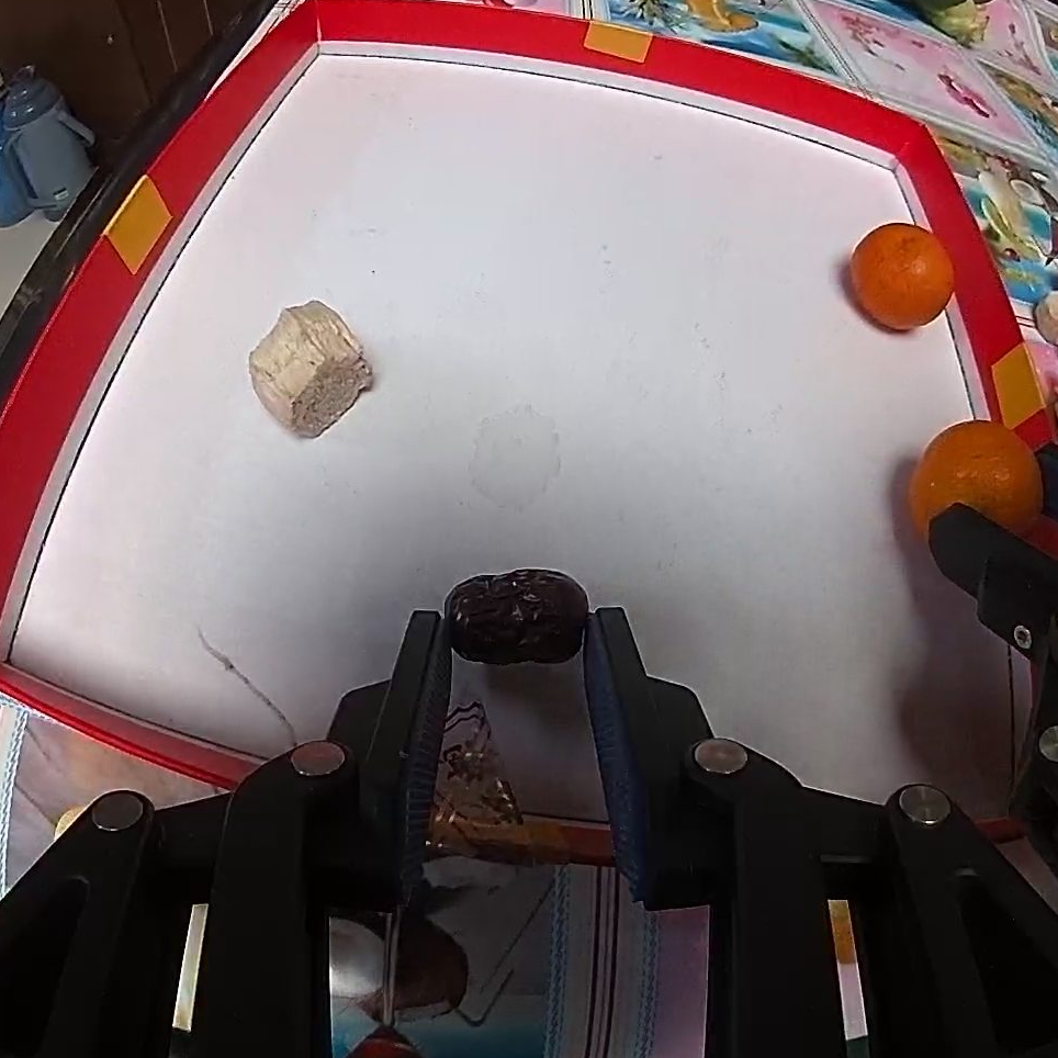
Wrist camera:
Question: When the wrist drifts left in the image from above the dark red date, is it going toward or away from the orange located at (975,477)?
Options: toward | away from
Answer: away from

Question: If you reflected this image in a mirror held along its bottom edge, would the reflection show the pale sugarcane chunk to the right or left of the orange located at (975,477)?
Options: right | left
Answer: left

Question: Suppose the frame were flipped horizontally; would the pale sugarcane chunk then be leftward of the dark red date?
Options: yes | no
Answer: no

